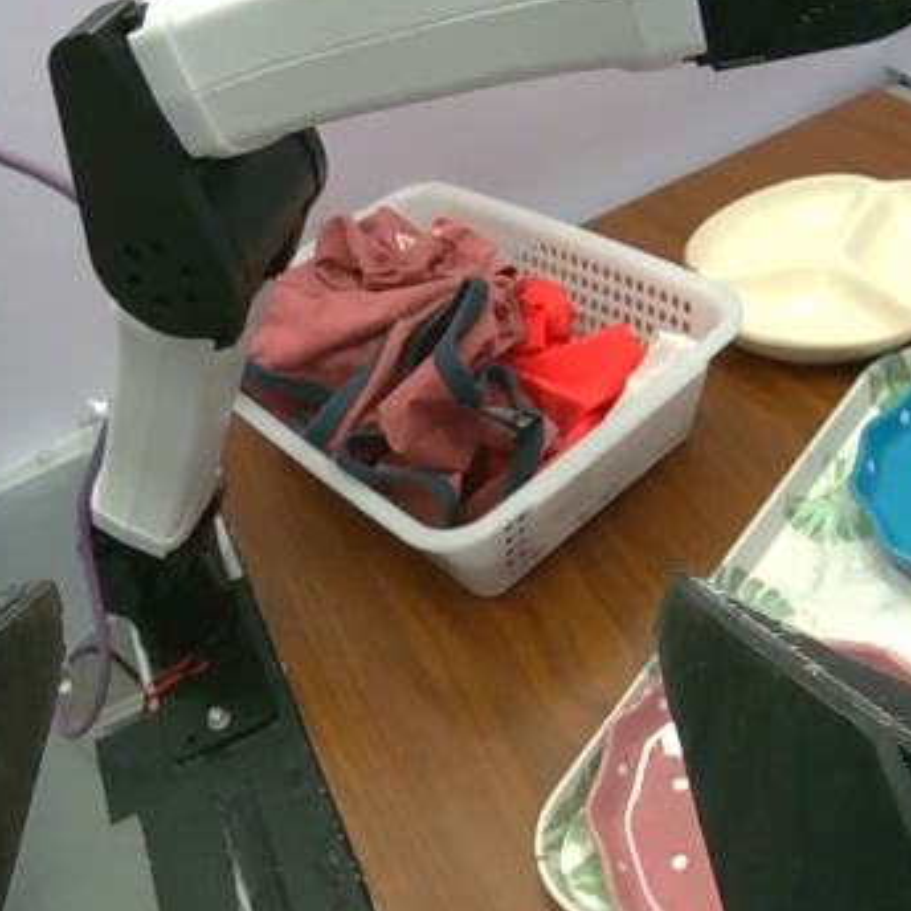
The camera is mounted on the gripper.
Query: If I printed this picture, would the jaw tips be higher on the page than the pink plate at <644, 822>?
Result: Yes.
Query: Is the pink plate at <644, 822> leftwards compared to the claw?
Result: no
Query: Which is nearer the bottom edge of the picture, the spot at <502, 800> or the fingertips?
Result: The spot at <502, 800> is closer to the bottom edge than the fingertips.
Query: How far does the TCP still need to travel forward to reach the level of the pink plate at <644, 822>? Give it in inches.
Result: Roughly 4.5 inches ahead of the tips.
